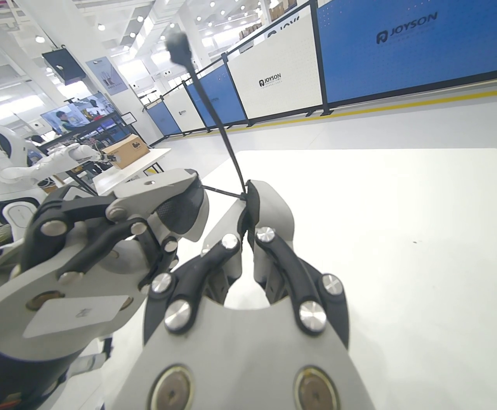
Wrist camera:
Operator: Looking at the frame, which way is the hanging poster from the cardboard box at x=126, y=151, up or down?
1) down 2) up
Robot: 2)
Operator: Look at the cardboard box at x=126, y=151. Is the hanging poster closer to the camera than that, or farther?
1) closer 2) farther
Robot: 2)
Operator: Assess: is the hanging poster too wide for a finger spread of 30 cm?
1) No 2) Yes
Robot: 2)
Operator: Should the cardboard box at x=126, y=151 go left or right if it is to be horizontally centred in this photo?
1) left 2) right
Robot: 2)
